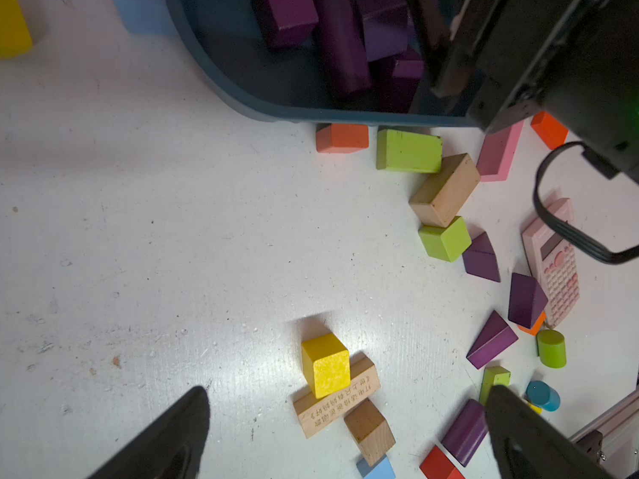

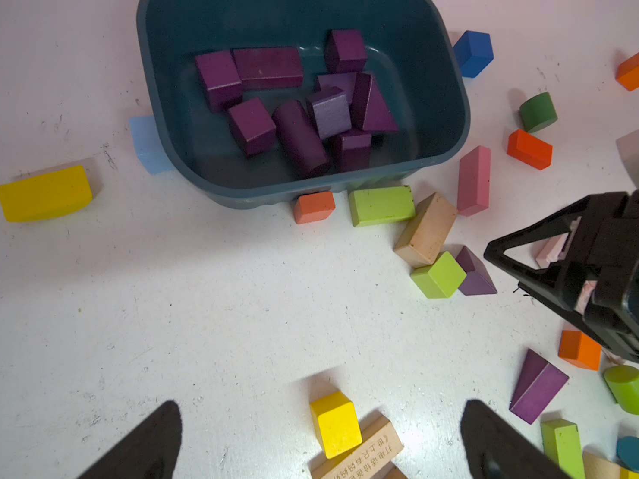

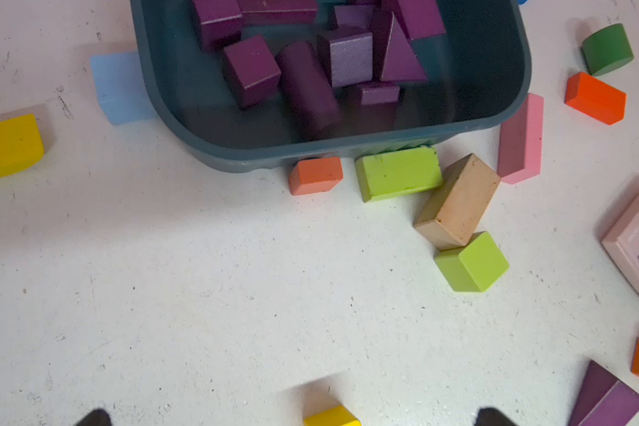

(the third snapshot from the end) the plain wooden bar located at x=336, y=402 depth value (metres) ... 0.237
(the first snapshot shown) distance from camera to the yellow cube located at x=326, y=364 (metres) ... 0.211
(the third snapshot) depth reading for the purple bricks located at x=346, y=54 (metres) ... 0.246
